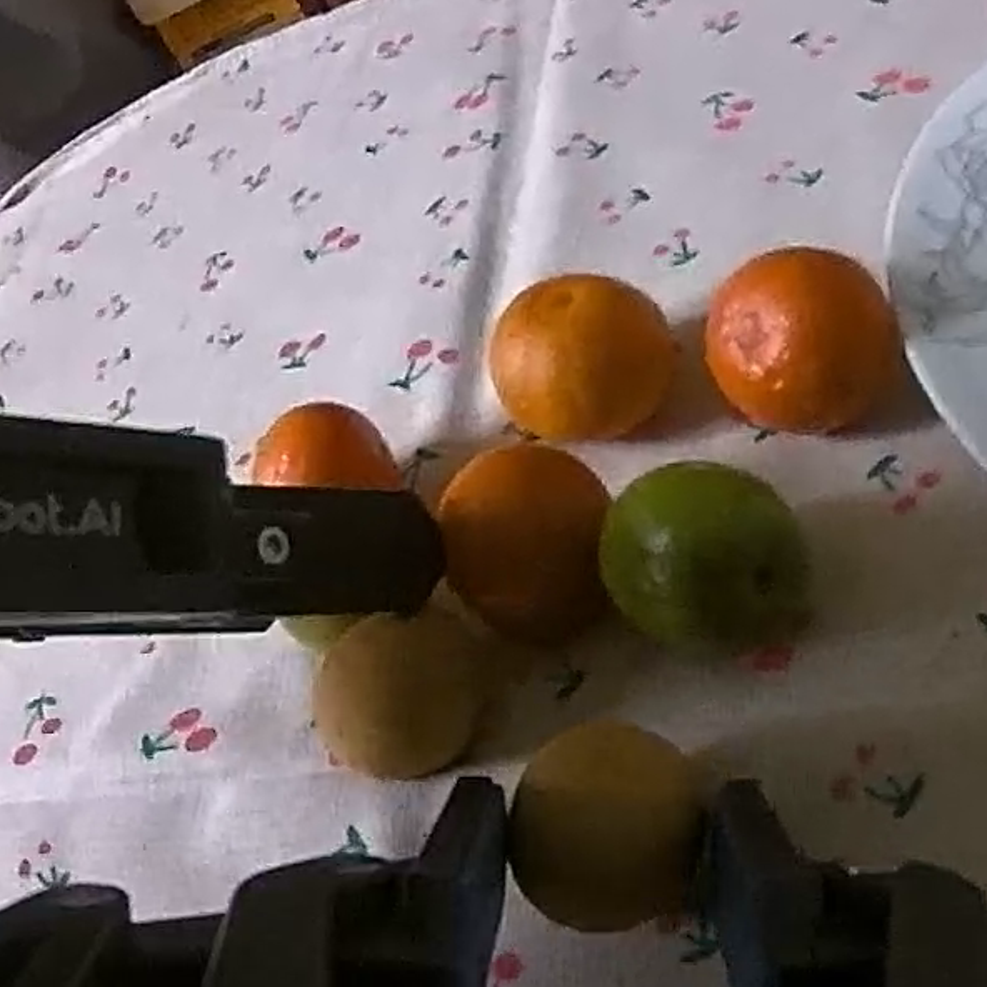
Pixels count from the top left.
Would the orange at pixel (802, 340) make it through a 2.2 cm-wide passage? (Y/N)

N

